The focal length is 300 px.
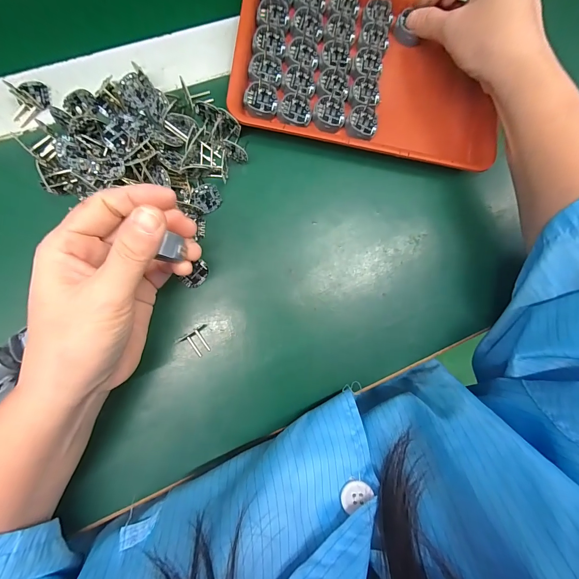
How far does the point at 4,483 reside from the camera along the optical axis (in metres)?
0.16

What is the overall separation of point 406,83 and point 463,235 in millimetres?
156

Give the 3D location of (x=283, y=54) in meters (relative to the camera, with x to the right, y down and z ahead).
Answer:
(-0.005, -0.204, 0.262)

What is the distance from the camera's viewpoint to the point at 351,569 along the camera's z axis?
15.1 centimetres

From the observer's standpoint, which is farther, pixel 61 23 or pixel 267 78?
pixel 61 23

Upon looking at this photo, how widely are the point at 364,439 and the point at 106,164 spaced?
0.27 meters

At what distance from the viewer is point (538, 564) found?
0.431 feet

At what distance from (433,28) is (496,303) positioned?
243 mm

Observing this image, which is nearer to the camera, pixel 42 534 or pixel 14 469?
pixel 14 469

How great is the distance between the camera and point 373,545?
164 millimetres

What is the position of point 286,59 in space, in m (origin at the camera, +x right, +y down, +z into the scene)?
(-0.003, -0.199, 0.261)

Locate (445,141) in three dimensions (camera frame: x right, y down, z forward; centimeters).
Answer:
(14.6, -13.9, 28.3)

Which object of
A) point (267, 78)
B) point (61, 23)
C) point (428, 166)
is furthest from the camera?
point (61, 23)

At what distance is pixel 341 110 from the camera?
26.5 centimetres

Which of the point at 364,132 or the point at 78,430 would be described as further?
the point at 364,132

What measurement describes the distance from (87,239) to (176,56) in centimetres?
20.2

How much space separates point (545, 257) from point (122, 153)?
0.32 metres

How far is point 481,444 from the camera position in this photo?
0.581 ft

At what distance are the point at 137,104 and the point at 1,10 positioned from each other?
48.4 centimetres

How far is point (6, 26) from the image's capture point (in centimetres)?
48.4

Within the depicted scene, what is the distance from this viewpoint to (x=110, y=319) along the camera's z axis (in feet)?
0.49

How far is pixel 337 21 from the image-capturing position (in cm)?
27.0

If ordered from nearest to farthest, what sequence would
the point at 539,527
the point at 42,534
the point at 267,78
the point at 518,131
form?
the point at 539,527, the point at 42,534, the point at 518,131, the point at 267,78
